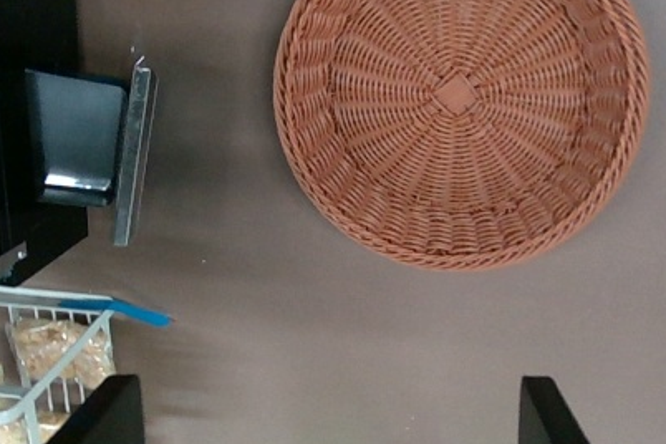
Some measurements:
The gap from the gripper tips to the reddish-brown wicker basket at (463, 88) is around 16.0 inches.
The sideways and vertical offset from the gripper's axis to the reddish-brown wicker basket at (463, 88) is 3.2 inches to the right and 2.6 inches up.
